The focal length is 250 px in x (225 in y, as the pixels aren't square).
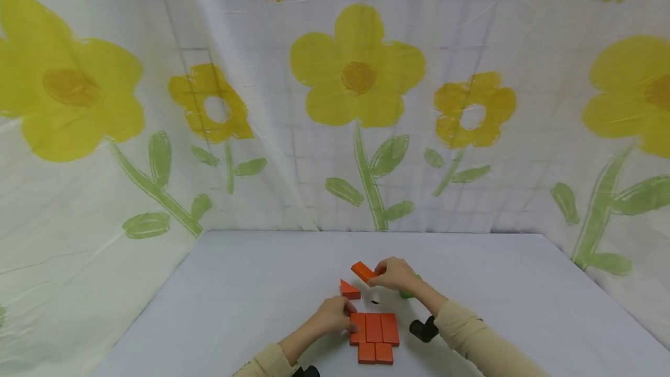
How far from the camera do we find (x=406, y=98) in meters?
0.527

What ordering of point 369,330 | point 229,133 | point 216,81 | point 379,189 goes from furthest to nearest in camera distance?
point 379,189, point 229,133, point 216,81, point 369,330

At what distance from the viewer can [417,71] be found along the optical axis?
0.497 meters

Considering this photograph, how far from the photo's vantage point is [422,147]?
60.0cm

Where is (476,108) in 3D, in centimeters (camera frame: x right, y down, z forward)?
(29.8, -19.2, 53.5)

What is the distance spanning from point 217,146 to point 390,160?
41.3 cm

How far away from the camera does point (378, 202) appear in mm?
683

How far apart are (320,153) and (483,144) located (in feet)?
1.262

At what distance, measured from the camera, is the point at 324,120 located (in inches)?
22.02

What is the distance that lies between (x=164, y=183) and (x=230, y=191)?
147 mm

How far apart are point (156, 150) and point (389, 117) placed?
526mm

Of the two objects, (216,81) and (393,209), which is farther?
(393,209)

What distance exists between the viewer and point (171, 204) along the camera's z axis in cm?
60.8

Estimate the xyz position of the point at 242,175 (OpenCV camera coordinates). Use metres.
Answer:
(-0.247, -0.039, 0.632)

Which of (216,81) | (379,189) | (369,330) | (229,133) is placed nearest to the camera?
(369,330)

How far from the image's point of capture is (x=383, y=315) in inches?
19.43

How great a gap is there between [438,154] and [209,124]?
540 millimetres

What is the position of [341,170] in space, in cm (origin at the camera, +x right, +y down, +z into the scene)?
(0.7, -5.1, 62.7)

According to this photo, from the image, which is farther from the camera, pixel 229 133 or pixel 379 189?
pixel 379 189

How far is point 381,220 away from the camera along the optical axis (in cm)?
71.7

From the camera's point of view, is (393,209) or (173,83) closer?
(173,83)

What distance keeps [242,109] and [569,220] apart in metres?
0.841

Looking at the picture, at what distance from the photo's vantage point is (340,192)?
666 mm
